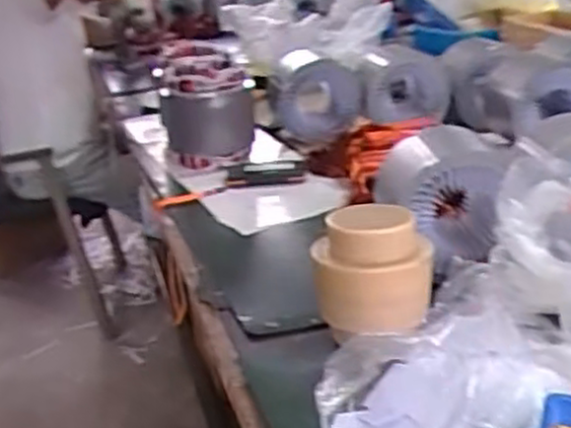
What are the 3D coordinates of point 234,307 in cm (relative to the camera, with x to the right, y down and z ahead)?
(-5.8, 10.6, 85.9)

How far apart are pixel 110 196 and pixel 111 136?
7.71 inches

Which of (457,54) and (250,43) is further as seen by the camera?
(250,43)

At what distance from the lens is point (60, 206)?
231.2cm

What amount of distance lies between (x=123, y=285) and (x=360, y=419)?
7.331 ft

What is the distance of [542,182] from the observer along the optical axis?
82.3 cm

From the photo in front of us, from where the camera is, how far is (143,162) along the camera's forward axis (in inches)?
55.68

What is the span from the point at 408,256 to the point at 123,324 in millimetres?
1934

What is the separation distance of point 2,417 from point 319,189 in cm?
133.6

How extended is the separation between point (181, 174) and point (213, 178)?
2.82 inches

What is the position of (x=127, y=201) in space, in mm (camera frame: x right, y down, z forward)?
(-483, -38, 2299)

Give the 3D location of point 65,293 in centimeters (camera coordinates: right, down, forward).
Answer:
(-81.5, 29.4, 277.7)

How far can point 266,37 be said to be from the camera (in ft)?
6.557

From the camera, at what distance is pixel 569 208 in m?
0.817

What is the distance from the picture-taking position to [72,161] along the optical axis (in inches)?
91.49

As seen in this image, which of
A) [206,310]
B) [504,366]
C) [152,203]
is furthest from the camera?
[152,203]

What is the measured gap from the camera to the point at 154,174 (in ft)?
4.504

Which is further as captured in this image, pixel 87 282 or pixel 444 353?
pixel 87 282

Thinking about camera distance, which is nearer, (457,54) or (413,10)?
(457,54)

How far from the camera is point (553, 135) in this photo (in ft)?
3.088

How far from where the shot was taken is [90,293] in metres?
2.704

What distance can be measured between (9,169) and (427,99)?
1317mm

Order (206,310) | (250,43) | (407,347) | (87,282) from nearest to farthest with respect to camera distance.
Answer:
(407,347) < (206,310) < (250,43) < (87,282)
